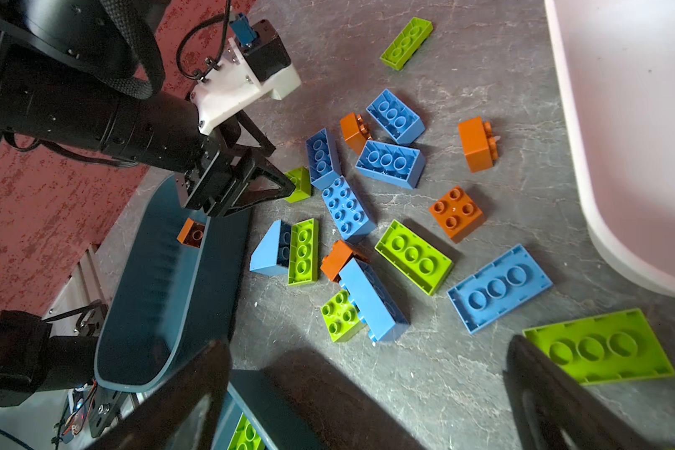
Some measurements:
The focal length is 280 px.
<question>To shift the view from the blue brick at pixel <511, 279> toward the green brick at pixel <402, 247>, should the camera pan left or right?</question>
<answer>left</answer>
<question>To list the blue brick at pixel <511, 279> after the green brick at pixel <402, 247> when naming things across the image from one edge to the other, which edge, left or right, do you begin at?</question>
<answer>left</answer>
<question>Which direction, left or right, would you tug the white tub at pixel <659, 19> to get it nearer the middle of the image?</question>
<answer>left</answer>
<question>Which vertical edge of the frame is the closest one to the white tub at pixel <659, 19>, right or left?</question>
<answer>right</answer>
